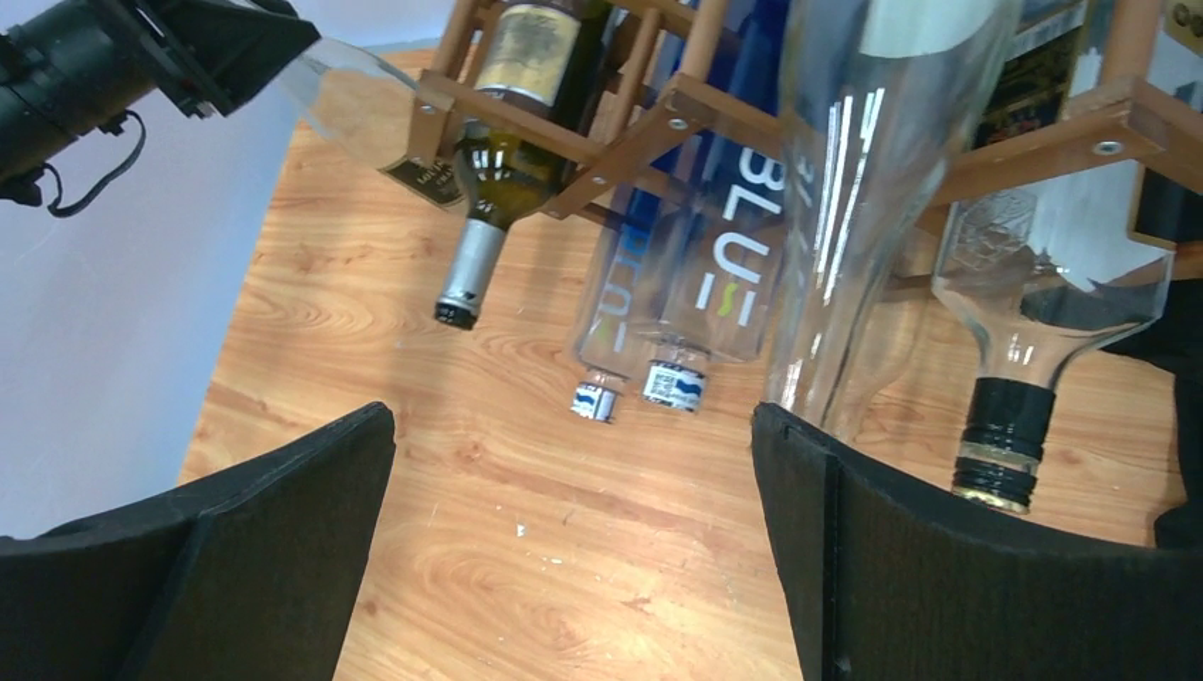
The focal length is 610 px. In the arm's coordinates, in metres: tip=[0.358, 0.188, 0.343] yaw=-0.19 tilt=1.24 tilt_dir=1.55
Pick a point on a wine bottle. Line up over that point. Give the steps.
Wine bottle: pixel (545, 63)
Where the gripper would land: (784, 504)
Gap right in the picture ~ -0.089 m
Gap up in the picture ~ 0.253 m
Picture right, in the arm's axes = (cos(yaw), sin(yaw)) = (cos(-0.19), sin(-0.19)) = (0.982, -0.189)
Picture up, in the arm's axes = (-sin(yaw), cos(yaw)) = (0.189, 0.982)
Move = gap right * picture right + gap up * picture up = -0.089 * (0.982, -0.189) + 0.253 * (0.189, 0.982) = (-0.040, 0.265) m
New position = tip + move = (0.358, 0.188) + (-0.040, 0.265) = (0.318, 0.453) m
Length of the move = sqrt((-0.040)**2 + 0.265**2) = 0.268 m
Lined up to begin with (within 0.02 m)? 0.268 >= 0.02, so no
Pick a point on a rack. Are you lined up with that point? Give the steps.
Rack: pixel (1121, 124)
Where the gripper would land: (784, 504)
Gap right in the picture ~ 0.147 m
Gap up in the picture ~ 0.092 m
Picture right, in the arm's axes = (cos(yaw), sin(yaw)) = (cos(-0.19), sin(-0.19)) = (0.982, -0.189)
Picture up, in the arm's axes = (-sin(yaw), cos(yaw)) = (0.189, 0.982)
Move = gap right * picture right + gap up * picture up = 0.147 * (0.982, -0.189) + 0.092 * (0.189, 0.982) = (0.162, 0.063) m
New position = tip + move = (0.358, 0.188) + (0.162, 0.063) = (0.520, 0.251) m
Length of the move = sqrt(0.162**2 + 0.063**2) = 0.174 m
Lined up (within 0.02 m)? 0.174 >= 0.02, so no
